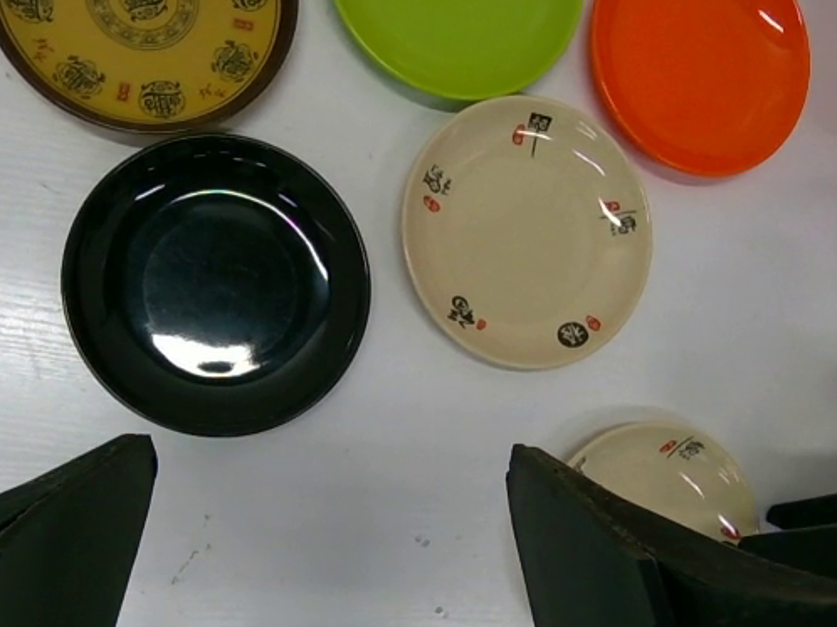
which one's closer to the fingertips, the smooth lime green plate seen at column 463, row 34 or the black plate seen at column 215, row 286?
the black plate

Going by the photo, to move the smooth lime green plate seen at column 463, row 34 to where the brown-gold patterned plate seen at column 138, row 51 is, would you go right or left?
left

Would the gripper's fingertips stop short of the brown-gold patterned plate seen at column 138, row 51 on a forward move of 10 cm? Write 1 for yes and 0 for no.
1

If the robot picked up the brown-gold patterned plate seen at column 138, row 51, which way would it have to carry it in the image to reach the black plate seen at column 215, row 286, down or up?
down

